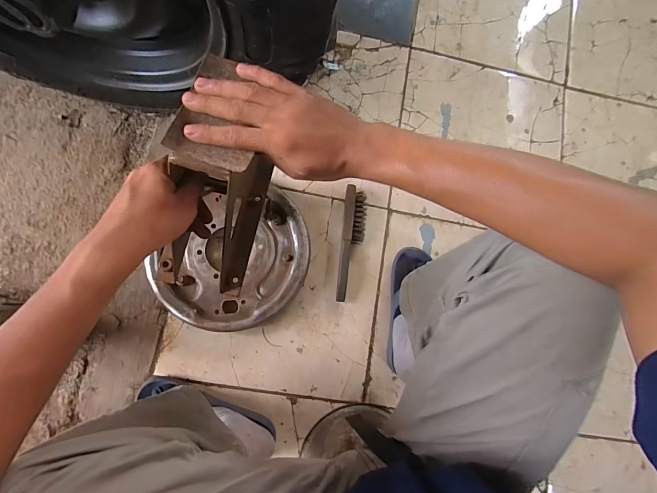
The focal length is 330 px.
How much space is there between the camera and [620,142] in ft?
2.610

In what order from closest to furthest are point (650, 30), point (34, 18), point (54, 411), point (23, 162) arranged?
point (34, 18), point (54, 411), point (23, 162), point (650, 30)

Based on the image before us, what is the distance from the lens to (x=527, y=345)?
0.910 ft

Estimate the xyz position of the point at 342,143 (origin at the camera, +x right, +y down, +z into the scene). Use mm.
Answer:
(12, -92, 297)

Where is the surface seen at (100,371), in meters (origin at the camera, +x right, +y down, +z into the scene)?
(-0.421, 0.231, 0.618)

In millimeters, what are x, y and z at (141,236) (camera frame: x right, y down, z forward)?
(-154, -8, 277)

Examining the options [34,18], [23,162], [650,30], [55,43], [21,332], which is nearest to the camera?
[21,332]

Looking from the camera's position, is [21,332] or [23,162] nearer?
[21,332]

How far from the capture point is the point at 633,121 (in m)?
0.794

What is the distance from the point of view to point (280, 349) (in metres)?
0.658

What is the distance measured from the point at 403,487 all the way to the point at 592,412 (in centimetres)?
17.9

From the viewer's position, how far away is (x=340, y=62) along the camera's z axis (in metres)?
0.767

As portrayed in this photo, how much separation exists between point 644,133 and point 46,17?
1.139 meters

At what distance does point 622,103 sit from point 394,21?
0.591m

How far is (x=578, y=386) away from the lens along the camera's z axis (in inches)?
9.47

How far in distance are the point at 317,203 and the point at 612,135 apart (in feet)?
2.416

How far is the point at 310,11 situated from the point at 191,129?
7.97 inches

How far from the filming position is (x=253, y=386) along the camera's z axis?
2.096 ft

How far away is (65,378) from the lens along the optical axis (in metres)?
0.608

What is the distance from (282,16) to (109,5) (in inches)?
10.66

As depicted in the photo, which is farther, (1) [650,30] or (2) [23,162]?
(1) [650,30]

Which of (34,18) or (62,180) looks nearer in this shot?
(34,18)

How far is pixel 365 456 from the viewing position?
0.436m
